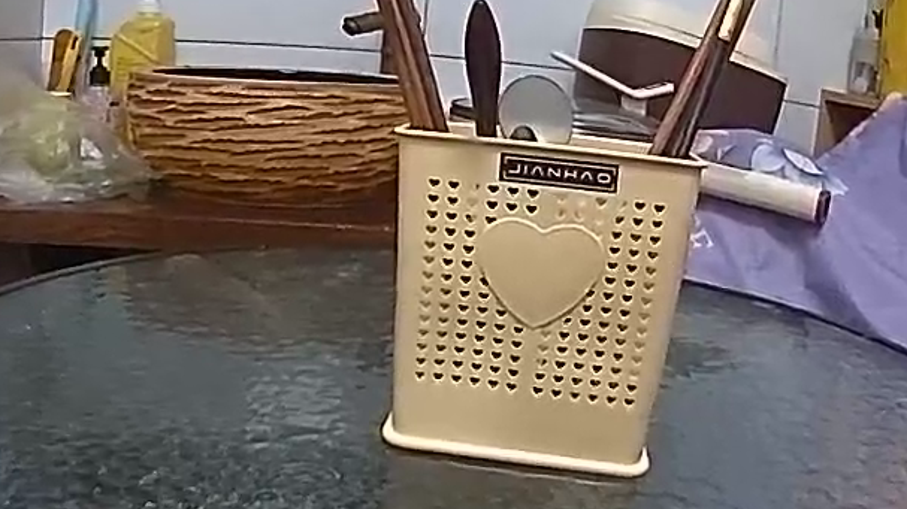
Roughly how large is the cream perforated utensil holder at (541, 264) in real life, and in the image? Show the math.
Physical size ≈ 13.0 cm
Opposite edges: (397, 289), (672, 317)
Size in pixels = √((672 - 397)² + (317 - 289)²) = 276 px
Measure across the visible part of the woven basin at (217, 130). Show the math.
Physical size ≈ 15.0 cm
Opposite edges: (260, 204), (267, 70)
Size in pixels = √((267 - 260)² + (204 - 70)²) = 134 px
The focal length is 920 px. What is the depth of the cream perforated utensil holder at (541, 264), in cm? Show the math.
Depth = focal length × physical size / size in pixels = 920 × 13.0 / 276 = 43.3 cm
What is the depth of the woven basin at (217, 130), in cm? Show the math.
Depth = focal length × physical size / size in pixels = 920 × 15.0 / 134 = 103.0 cm
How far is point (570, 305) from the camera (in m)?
0.411
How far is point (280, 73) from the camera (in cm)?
127.2
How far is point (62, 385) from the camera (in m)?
0.508
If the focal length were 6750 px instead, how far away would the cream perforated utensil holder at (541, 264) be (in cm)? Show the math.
Depth = focal length × physical size / size in pixels = 6750 × 13.0 / 276 = 317.9 cm
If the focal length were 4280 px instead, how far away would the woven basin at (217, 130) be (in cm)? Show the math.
Depth = focal length × physical size / size in pixels = 4280 × 15.0 / 134 = 479.1 cm
